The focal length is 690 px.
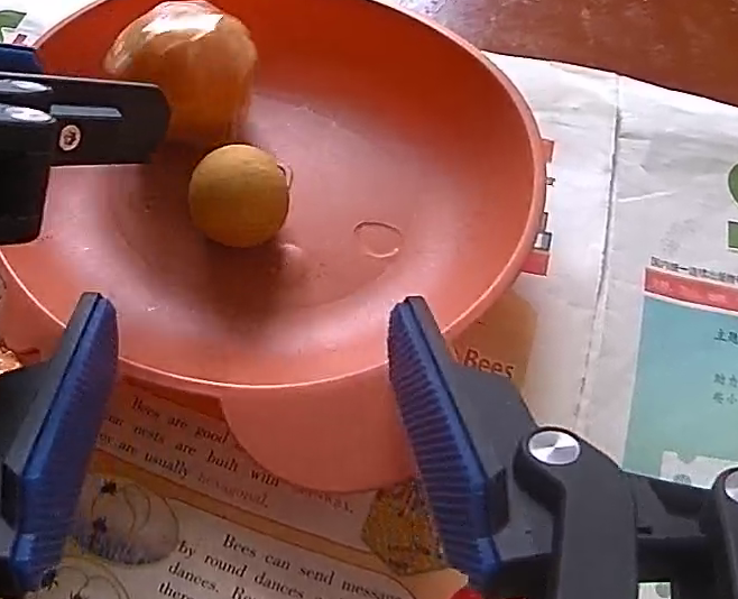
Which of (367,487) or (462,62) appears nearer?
(367,487)

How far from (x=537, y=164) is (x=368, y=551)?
3.87 inches

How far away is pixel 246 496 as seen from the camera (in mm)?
151

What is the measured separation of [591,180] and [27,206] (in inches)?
6.17

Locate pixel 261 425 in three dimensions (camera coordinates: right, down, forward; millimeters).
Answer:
(-20, 25, 134)

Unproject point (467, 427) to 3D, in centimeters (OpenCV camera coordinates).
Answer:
(1.4, 1.8, 9.3)

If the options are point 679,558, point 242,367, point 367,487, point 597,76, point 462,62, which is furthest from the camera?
point 597,76

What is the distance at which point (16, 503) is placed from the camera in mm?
72

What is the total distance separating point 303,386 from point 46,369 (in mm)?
56

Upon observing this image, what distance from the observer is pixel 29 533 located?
0.070 metres

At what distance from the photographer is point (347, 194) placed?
0.620ft

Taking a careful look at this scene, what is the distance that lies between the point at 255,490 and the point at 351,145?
0.331ft

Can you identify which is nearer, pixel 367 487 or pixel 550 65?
pixel 367 487

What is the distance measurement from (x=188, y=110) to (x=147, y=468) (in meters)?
0.094

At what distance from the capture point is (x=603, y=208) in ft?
0.620

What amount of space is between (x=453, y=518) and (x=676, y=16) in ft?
0.747

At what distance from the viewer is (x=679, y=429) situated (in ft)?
0.526

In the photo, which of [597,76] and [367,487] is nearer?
[367,487]

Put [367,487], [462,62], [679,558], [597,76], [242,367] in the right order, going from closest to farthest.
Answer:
[679,558], [367,487], [242,367], [462,62], [597,76]

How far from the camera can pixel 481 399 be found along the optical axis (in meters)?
0.100

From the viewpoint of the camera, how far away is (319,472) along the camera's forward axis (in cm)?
13.1

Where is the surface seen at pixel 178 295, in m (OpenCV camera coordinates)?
(-0.048, 0.000, 0.172)

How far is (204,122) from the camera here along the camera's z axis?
7.01 inches
